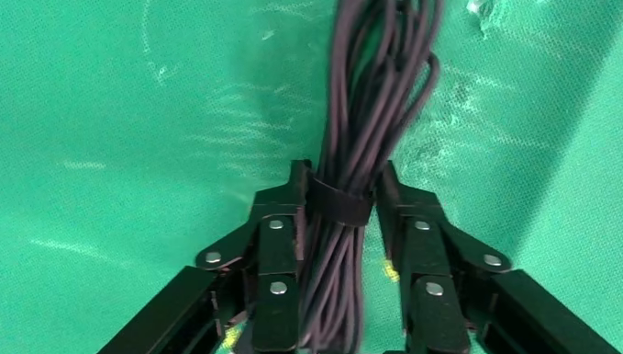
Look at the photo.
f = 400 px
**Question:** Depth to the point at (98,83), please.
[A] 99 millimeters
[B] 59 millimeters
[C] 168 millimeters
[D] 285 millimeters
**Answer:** [C]

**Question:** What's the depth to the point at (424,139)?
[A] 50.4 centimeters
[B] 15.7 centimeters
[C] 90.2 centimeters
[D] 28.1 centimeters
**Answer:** [B]

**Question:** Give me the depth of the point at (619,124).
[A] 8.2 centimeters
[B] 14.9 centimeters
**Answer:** [B]

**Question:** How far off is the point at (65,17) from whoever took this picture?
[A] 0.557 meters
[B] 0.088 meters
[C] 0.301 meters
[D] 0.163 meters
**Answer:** [D]

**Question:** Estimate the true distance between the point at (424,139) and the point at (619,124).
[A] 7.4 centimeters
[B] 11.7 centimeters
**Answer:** [A]

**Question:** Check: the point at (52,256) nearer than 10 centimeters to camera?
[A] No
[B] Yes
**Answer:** [A]

